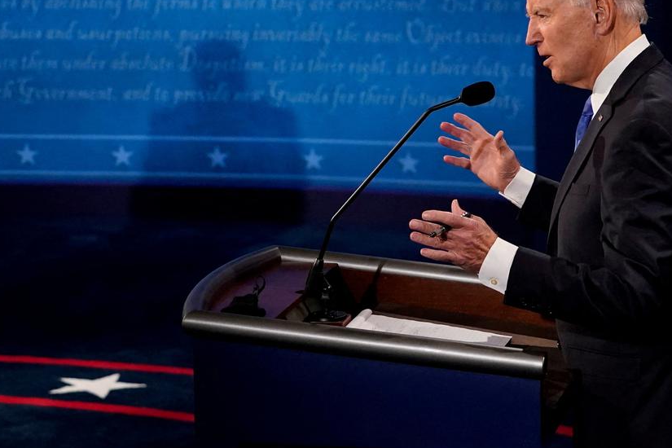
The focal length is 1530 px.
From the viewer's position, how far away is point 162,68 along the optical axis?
8012 millimetres

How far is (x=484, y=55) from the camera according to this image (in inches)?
297

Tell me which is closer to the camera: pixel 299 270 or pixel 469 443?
pixel 469 443

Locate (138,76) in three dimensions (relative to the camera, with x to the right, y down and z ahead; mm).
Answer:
(-1047, -780, 8048)

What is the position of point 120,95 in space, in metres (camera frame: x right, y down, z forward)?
(-1.14, -0.68, 8.08)

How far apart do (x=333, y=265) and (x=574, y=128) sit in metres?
4.50

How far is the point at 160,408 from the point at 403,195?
3180 mm

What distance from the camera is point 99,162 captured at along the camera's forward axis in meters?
8.13

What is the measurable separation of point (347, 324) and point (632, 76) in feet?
2.00

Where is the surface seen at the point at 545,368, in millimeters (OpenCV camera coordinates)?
(306, 212, 2274)

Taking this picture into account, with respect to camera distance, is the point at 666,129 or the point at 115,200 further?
the point at 115,200

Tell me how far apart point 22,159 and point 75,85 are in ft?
1.63

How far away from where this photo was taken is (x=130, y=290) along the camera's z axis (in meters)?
6.42

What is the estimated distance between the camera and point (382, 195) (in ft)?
25.6

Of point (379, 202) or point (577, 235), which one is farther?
point (379, 202)

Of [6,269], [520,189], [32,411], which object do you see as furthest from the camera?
[6,269]

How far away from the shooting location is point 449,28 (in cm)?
760

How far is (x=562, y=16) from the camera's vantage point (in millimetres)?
2451

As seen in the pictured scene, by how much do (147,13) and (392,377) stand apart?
234 inches

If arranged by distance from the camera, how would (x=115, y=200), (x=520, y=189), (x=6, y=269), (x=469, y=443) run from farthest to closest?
(x=115, y=200) → (x=6, y=269) → (x=520, y=189) → (x=469, y=443)

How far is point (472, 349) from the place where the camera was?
7.37ft

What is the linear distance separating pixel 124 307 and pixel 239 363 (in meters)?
3.85

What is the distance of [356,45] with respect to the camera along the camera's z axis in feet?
25.4
